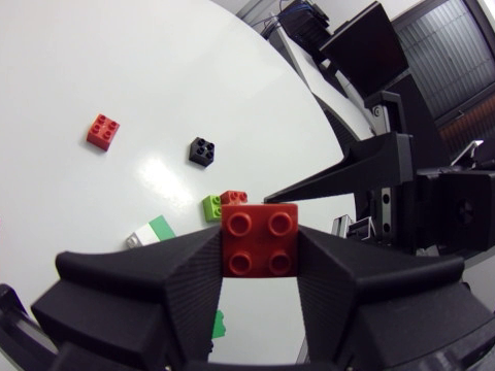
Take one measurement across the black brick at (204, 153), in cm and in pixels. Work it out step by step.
Actual size: about 3.9 cm
Edge pixels: (190, 146), (214, 158)
Size in pixels = sqrt((214 - 190)^2 + (158 - 146)^2) = 27 px
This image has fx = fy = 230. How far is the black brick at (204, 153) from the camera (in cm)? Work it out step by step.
Depth = focal length * actual size / size in pixels = 230 * 3.9 / 27 = 33.2 cm
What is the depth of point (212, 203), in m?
0.297
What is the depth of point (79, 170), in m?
0.203
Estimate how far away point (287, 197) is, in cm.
11.6
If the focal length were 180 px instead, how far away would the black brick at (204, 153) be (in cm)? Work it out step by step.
Depth = focal length * actual size / size in pixels = 180 * 3.9 / 27 = 26.0 cm
